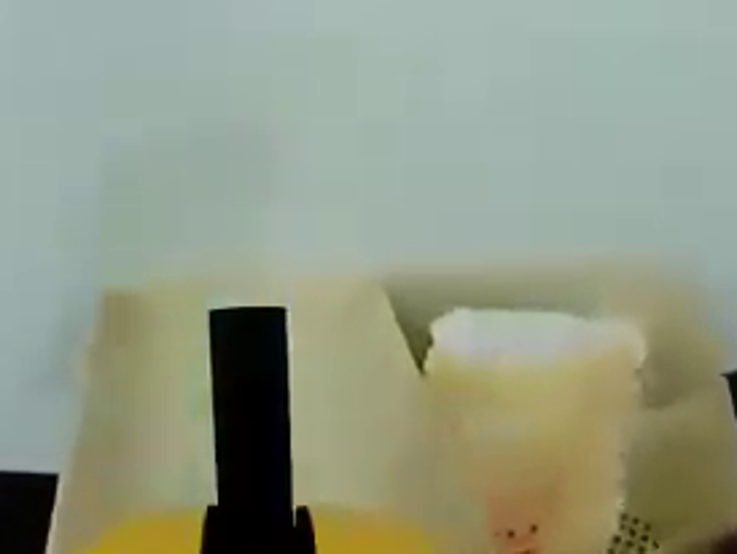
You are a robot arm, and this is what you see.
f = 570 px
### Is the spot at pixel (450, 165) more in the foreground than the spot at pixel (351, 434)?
No.

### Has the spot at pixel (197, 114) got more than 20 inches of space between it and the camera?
No.

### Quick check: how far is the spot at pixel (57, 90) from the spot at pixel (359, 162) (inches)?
Around 5.0 inches.

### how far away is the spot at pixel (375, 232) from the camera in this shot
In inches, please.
The camera is 10.4 inches from the spot at pixel (375, 232).

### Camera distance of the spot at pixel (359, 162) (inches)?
Maybe 9.5 inches.

